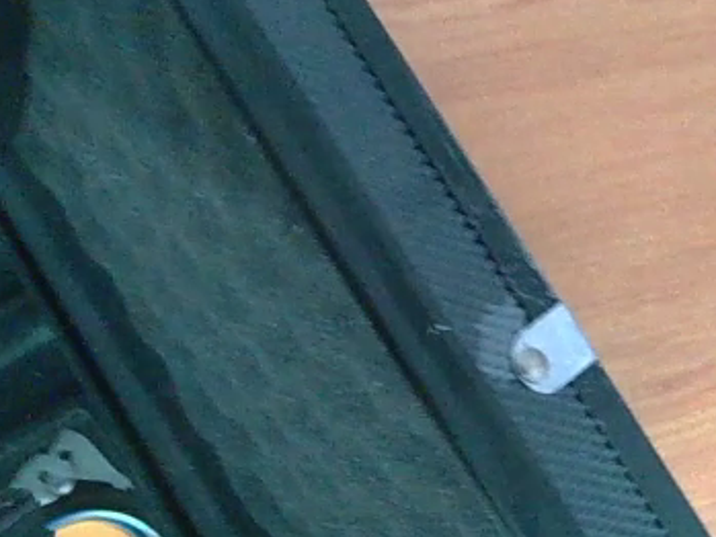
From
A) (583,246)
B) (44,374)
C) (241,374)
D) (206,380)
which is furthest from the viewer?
(583,246)

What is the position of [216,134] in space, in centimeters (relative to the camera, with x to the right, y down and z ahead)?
(-2.9, -2.8, 16.9)

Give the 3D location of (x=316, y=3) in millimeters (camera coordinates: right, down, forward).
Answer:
(-7, -43, 131)

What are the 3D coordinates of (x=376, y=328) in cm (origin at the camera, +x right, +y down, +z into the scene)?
(0.3, 0.9, 12.5)

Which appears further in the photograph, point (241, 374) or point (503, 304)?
point (241, 374)

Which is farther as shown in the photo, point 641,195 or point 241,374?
point 641,195

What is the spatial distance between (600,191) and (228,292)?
8.37 inches

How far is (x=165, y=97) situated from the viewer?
0.18 meters

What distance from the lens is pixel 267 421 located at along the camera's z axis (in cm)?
24.1

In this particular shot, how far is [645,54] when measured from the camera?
14.60 inches

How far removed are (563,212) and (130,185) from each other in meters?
0.20

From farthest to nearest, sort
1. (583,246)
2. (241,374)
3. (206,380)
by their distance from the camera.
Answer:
(583,246)
(206,380)
(241,374)

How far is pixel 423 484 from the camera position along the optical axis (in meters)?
0.17

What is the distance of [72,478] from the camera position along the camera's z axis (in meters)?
0.32

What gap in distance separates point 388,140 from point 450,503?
80 mm

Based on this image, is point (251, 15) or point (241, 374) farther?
point (241, 374)

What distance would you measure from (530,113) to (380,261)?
0.860ft

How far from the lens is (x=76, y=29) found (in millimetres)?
205

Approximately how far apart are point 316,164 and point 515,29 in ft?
0.90

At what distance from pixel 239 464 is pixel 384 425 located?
0.425ft

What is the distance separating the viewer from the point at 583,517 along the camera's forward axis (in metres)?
0.12

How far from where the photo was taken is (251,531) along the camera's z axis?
295 millimetres

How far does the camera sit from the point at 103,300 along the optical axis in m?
0.30
